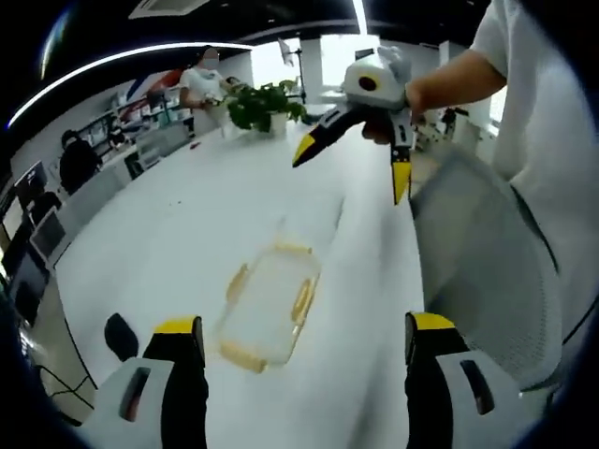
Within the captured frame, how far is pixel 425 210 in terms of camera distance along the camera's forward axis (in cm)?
39.6

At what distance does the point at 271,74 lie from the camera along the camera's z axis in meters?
4.129

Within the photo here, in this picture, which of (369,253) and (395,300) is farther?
(369,253)

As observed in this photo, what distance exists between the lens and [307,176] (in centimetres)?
52.6

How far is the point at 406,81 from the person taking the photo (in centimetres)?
18.2

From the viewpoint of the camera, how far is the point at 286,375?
0.181 m

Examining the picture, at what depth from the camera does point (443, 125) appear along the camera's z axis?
10.093 ft

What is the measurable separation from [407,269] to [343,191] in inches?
9.65

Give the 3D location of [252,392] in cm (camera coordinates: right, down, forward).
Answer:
(-6.1, 19.4, 16.3)

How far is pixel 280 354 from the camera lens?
203 millimetres

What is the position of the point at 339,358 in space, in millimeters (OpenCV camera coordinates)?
(41, 157, 194)

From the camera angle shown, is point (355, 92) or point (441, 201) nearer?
point (355, 92)

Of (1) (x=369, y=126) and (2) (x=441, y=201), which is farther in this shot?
(2) (x=441, y=201)

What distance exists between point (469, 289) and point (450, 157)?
31.4 centimetres

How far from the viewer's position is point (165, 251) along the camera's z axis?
34.5cm

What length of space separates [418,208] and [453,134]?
13.162 feet

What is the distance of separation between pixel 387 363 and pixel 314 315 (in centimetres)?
11.5
